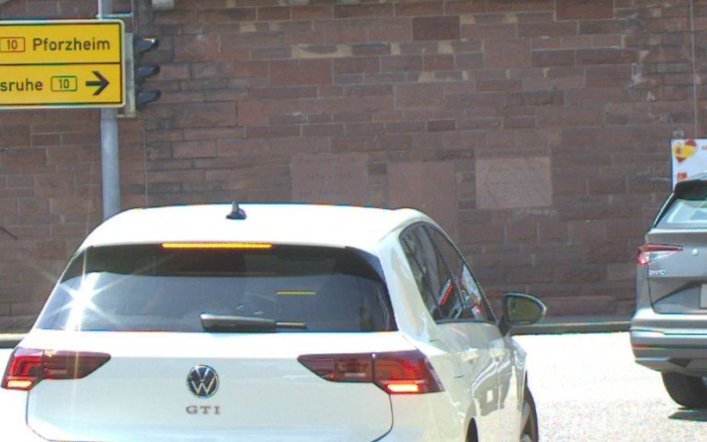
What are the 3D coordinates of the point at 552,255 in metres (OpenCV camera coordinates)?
(2.35, 0.41, 35.23)

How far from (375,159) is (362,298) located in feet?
82.3

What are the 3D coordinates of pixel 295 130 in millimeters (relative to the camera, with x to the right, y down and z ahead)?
(-685, -1059, 35038)

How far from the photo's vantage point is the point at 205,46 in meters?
35.1

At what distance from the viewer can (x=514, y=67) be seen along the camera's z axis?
35232mm

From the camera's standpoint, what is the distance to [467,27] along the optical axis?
116 ft

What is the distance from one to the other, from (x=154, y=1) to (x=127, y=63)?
2.78 feet

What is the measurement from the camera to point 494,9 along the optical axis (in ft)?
116

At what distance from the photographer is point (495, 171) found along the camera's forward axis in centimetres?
3524

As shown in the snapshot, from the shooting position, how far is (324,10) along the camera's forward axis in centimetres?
3515

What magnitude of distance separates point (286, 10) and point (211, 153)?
191cm

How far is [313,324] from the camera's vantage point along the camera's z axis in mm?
10001

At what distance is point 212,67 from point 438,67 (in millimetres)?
2681

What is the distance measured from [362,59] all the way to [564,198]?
2.90 metres

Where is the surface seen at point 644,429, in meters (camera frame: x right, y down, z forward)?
(1.74, 1.24, 17.80)

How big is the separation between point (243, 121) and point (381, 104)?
166cm

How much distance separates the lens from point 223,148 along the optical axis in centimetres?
3496

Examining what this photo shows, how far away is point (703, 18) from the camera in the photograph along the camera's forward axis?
116 ft
